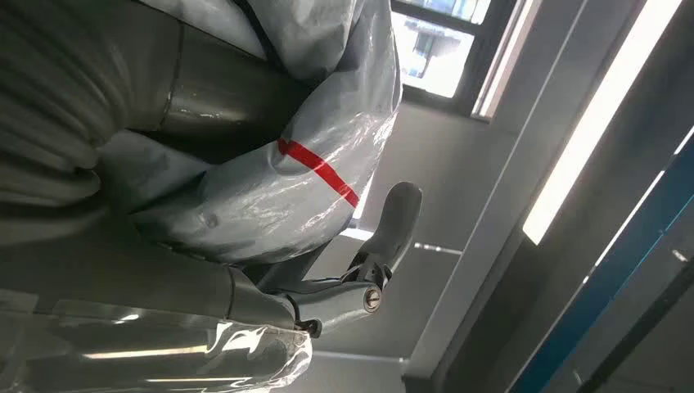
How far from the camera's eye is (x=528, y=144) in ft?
9.721

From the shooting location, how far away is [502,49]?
2.822m

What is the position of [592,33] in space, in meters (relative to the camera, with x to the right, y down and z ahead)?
(1.827, -1.239, 2.583)

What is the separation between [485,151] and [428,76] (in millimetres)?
819

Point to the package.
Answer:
(270, 188)

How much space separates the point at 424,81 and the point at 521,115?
0.862 metres

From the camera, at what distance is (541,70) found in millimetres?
2792

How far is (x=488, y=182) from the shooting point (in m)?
3.191

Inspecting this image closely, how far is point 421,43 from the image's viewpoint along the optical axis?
2.868 meters

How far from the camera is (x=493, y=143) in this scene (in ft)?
10.043

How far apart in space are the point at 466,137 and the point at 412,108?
0.531 metres

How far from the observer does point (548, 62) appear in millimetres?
2758

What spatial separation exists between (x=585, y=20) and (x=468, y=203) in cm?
164.9

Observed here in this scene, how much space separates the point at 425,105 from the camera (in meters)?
2.975

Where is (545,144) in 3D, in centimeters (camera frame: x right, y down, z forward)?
(168.0, -47.6, 294.2)
